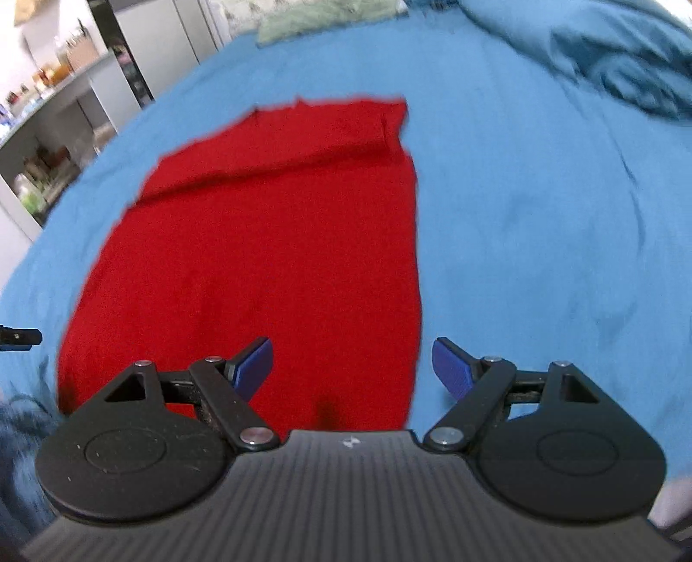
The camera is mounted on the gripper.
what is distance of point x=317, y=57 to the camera 74.6 centimetres.
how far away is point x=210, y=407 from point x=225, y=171 40.7 centimetres.
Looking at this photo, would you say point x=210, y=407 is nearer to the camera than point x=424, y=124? Yes.
